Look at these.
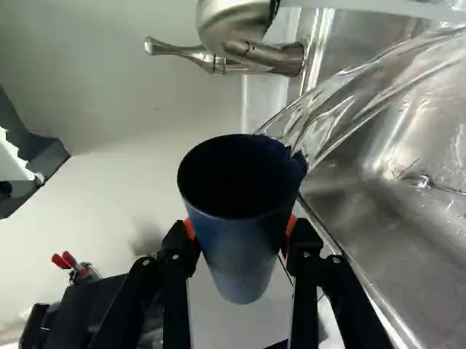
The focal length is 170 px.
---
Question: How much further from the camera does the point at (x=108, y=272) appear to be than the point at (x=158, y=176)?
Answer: 19 cm

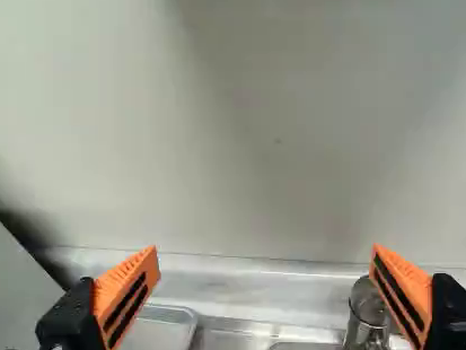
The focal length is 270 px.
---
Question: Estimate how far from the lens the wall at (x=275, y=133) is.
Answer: 30 cm

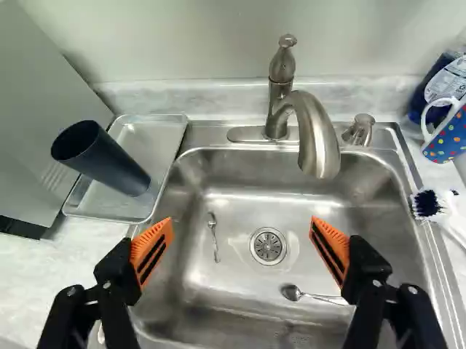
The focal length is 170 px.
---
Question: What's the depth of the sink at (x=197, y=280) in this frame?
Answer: 51 cm

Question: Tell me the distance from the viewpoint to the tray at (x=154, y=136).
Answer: 51 cm

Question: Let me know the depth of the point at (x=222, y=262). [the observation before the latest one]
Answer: 43 cm

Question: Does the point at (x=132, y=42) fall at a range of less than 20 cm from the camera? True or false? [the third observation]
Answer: false

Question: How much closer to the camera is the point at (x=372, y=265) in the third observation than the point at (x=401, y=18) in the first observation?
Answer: 16 cm

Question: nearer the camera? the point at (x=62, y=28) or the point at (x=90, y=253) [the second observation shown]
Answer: the point at (x=62, y=28)

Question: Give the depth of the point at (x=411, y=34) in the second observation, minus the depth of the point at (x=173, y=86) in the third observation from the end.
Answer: -18 cm

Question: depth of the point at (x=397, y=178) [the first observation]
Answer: 38 cm

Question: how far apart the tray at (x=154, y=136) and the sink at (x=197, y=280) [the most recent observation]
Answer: 44 cm

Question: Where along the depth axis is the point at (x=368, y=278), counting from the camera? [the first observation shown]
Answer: 27 cm

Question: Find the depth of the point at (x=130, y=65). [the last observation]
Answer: 45 cm

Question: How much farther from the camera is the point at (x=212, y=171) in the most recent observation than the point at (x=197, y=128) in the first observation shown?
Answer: 9 cm

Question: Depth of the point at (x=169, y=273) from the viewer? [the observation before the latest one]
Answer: 45 cm

